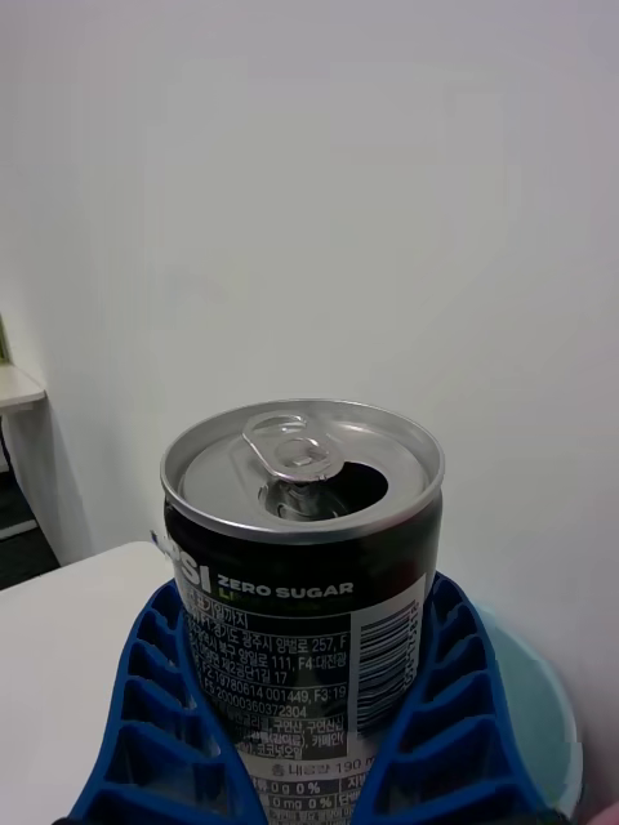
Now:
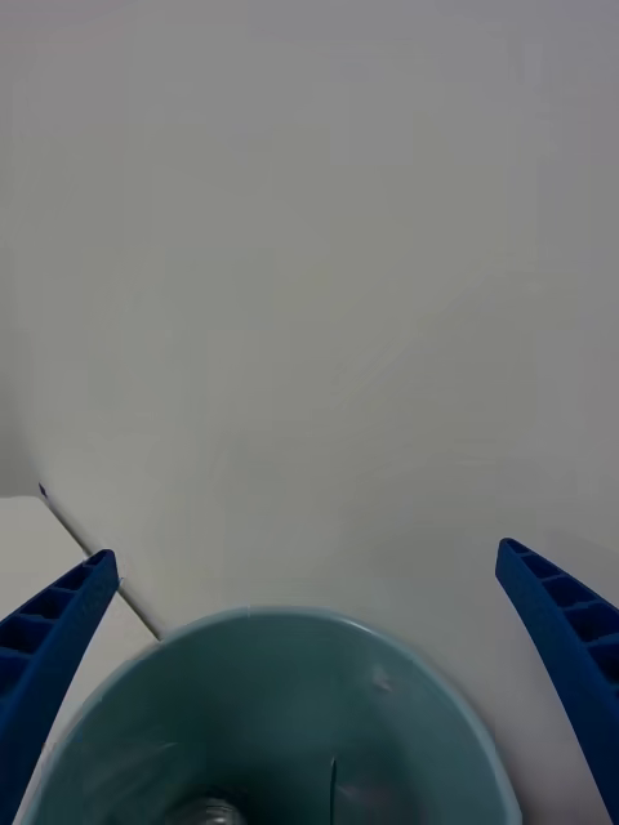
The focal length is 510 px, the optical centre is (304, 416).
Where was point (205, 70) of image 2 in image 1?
[299, 195]
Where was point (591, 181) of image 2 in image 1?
[575, 253]
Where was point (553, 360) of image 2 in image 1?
[568, 375]
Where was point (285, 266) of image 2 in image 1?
[366, 327]
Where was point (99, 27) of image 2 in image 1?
[216, 170]
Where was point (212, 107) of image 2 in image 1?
[304, 220]
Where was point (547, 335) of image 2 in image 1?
[561, 358]
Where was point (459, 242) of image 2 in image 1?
[493, 300]
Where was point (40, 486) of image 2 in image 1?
[152, 532]
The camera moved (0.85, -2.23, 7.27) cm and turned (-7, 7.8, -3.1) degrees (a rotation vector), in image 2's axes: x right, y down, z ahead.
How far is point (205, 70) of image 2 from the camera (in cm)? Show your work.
In image 1: (299, 195)
Lens distortion: too large to triangulate
Depth by eye ≈ 23.8 cm
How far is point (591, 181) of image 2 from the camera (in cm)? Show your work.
In image 1: (575, 253)
Lens distortion: small
With the camera's turn undone = (575, 253) rotated by (7, -7.8, 3.1) degrees = (511, 207)
Shift in x = 511 - 591 = -80 px
Pixels from centre = 511 - 304 = 207 px
Depth = (focal length · move right - pixels from centre · move ahead) / shift = (510 · 0.85 - 207 · 7.27) / (-80) = (433.5 - 1504.89) / (-80) = -1071.39 / (-80) = 13.4 cm
